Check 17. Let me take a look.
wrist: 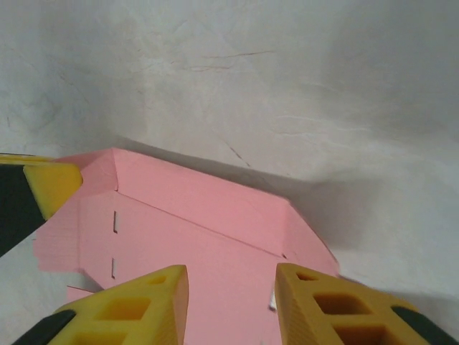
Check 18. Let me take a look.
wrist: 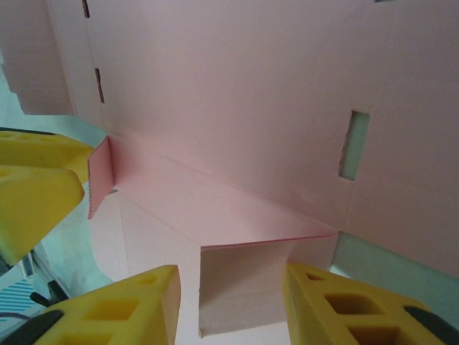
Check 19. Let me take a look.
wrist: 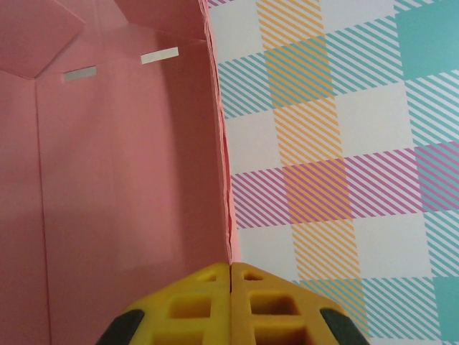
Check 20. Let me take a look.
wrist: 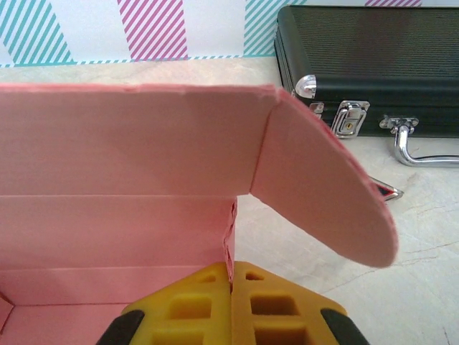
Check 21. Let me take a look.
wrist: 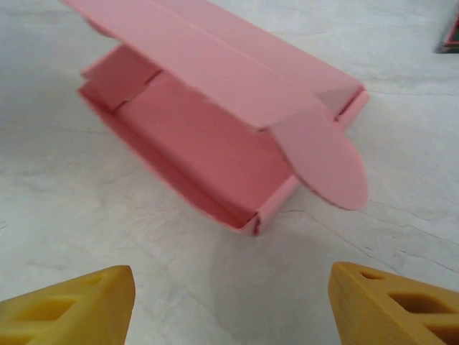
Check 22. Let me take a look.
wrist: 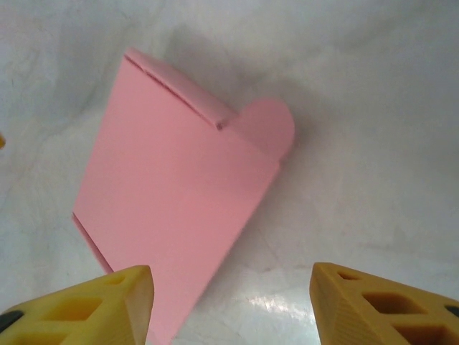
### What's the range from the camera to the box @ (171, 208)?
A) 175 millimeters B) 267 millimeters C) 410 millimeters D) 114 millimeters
A)

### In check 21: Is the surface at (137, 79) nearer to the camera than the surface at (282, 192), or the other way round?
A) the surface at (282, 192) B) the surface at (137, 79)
A)

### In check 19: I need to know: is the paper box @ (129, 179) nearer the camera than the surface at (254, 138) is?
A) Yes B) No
A)

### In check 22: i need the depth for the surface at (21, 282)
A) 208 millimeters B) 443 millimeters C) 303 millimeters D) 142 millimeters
B)

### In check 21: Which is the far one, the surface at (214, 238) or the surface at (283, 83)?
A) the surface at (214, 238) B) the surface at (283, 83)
A)

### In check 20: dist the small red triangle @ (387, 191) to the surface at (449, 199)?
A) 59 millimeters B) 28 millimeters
A)

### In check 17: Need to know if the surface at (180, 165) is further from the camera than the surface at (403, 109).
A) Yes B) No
A)

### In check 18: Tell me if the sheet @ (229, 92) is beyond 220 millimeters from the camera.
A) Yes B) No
B)

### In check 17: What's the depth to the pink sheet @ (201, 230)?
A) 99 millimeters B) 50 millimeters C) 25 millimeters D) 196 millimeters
D)

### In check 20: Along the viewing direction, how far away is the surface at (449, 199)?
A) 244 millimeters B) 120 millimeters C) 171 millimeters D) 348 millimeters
A)

